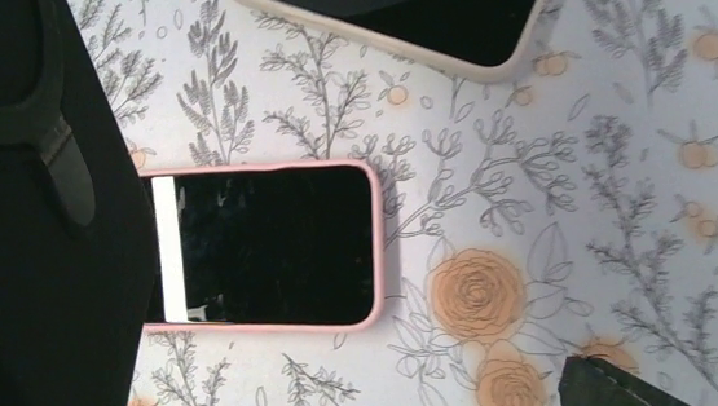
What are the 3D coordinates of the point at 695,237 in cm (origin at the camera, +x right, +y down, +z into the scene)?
(13.3, 1.4, 23.5)

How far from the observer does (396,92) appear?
26.1 cm

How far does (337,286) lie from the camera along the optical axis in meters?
0.238

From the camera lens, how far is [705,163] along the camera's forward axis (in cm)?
24.0

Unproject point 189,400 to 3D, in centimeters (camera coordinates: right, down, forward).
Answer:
(-7.8, 9.1, 25.0)

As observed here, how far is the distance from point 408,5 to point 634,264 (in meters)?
0.146

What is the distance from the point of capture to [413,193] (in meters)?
0.252

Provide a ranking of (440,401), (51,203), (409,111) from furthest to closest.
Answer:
(409,111)
(440,401)
(51,203)

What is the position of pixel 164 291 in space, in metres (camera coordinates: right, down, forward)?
(-0.090, 0.041, 0.248)

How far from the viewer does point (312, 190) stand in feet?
0.809

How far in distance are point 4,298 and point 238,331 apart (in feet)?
0.641

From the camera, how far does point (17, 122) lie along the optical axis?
2.85 inches

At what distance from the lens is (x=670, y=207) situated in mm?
238

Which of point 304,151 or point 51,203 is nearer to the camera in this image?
point 51,203

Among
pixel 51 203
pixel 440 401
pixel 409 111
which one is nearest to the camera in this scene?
pixel 51 203

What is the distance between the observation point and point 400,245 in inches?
9.81

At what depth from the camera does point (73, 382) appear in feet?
0.240

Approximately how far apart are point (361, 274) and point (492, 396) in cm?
7.2

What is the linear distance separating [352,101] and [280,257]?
81 millimetres

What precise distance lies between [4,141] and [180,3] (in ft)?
0.789

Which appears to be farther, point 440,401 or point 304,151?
point 304,151

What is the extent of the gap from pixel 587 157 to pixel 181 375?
20.5 cm
